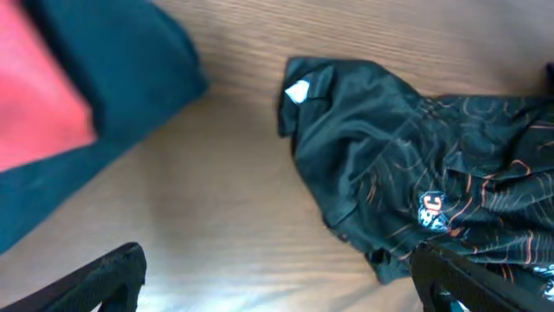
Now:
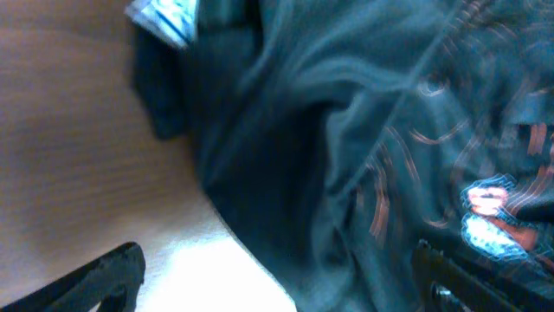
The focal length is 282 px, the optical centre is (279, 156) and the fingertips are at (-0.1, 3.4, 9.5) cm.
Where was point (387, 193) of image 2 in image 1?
[376, 185]
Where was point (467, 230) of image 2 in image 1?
[420, 216]
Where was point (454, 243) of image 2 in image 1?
[412, 221]
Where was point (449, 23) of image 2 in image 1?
[415, 114]
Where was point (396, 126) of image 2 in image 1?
[384, 156]
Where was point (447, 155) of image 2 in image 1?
[411, 177]
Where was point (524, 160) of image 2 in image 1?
[457, 193]
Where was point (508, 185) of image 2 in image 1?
[442, 197]
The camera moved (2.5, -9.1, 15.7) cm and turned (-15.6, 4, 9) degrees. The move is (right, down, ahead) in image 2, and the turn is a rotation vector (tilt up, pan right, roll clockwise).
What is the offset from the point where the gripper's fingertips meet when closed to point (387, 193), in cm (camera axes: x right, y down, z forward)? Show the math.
Same point in image 1: (376, 185)
Lens distortion: small
Corrected for the turn = (376, 185) rotated by (15.6, -4, -9) degrees = (353, 94)
Shift in y = 94 - 193 = -99 px
Pixels from centre = 94 - 156 = -62 px
Depth = (focal length * move down - pixels from centre * move ahead) / shift = (282 * (-9.1) - (-62) * 15.7) / (-99) = (-2566.2 - (-973.4)) / (-99) = -1592.8 / (-99) = 16.1 cm
Right of the camera = (x - centre x) * depth / focal length = (387 - 279) * 16.1 / 282 = 6.2 cm
Down from the camera = (y - centre y) * depth / focal length = (193 - 156) * 16.1 / 282 = 2.1 cm
From the fingertips = (right, down, depth) - fingertips = (6.2, 2.1, 16.1) - (-0.1, 3.4, 9.5) = (6.3, -1.3, 6.6) cm
Between the fingers? no
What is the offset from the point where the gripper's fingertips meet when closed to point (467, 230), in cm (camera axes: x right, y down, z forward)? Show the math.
Same point in image 1: (420, 216)
Lens distortion: small
Corrected for the turn = (420, 216) rotated by (15.6, -4, -9) degrees = (396, 118)
Shift in y = 118 - 230 = -112 px
Pixels from centre = 118 - 156 = -38 px
Depth = (focal length * move down - pixels from centre * move ahead) / shift = (282 * (-9.1) - (-38) * 15.7) / (-112) = (-2566.2 - (-596.6)) / (-112) = -1969.6 / (-112) = 17.6 cm
Right of the camera: about 11.9 cm
Down from the camera: about 4.6 cm
From the fingertips = (right, down, depth) - fingertips = (11.9, 4.6, 17.6) - (-0.1, 3.4, 9.5) = (12.0, 1.2, 8.1) cm
Between the fingers? no
